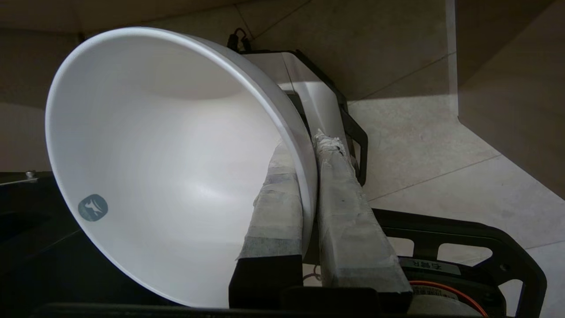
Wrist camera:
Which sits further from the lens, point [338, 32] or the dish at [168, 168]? Looks like point [338, 32].
